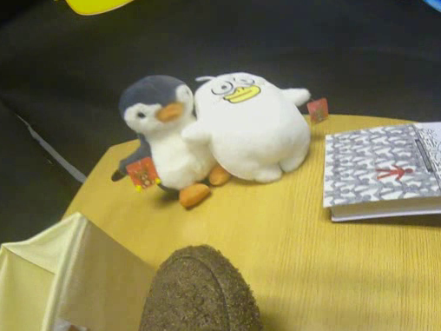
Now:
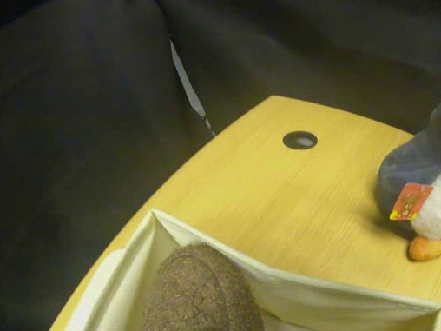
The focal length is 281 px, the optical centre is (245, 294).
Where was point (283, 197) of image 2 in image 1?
[110, 214]
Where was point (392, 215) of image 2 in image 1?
[142, 190]
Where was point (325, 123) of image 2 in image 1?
hidden
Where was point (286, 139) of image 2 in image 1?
[113, 176]
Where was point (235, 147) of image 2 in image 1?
[85, 195]
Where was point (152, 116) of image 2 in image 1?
[40, 194]
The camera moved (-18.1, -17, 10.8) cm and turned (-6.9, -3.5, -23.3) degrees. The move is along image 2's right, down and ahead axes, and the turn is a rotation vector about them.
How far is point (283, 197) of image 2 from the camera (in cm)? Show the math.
In image 1: (110, 214)
Lens distortion: too large to triangulate
Depth by eye ≈ 35.0 cm
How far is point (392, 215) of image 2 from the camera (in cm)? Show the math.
In image 1: (142, 190)
Lens distortion: too large to triangulate
Depth by eye ≈ 23.4 cm
